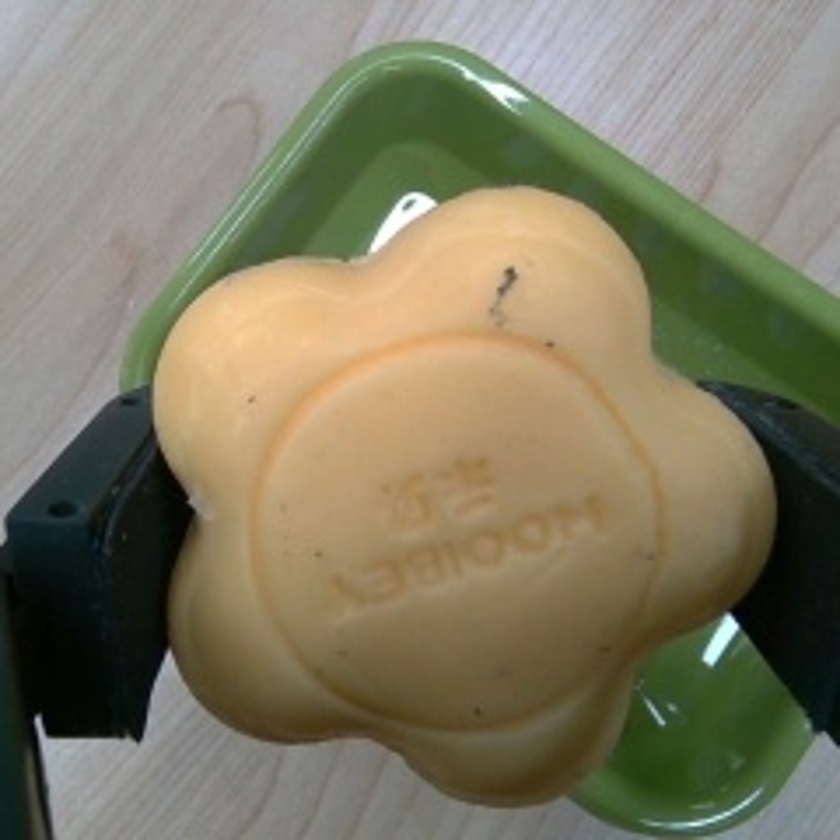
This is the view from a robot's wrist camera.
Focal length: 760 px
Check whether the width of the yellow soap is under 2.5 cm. no
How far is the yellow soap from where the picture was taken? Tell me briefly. From the lens, the yellow soap is about 6.2 cm away.
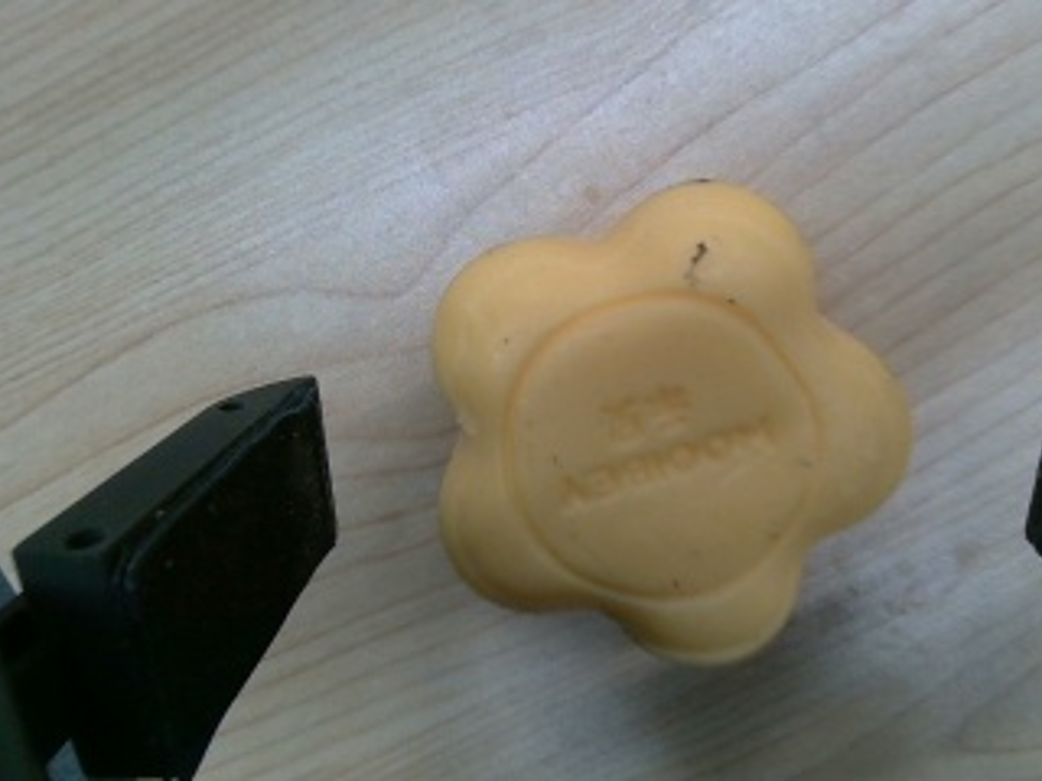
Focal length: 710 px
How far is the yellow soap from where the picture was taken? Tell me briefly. From the lens, the yellow soap is about 8.7 cm away.
